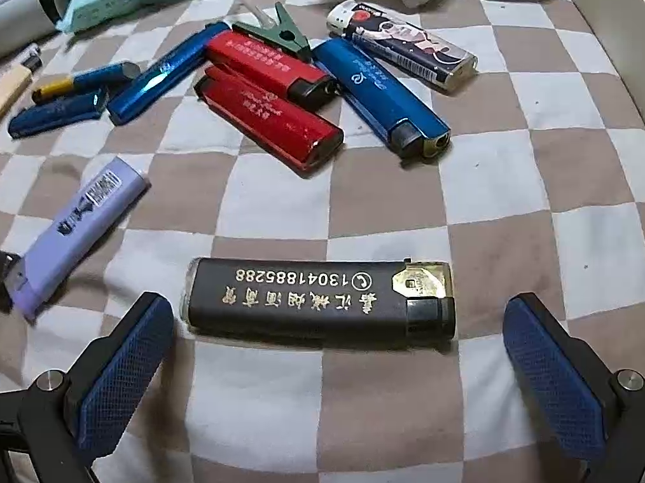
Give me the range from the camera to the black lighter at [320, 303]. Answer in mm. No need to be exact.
105 mm.
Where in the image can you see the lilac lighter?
[81, 229]
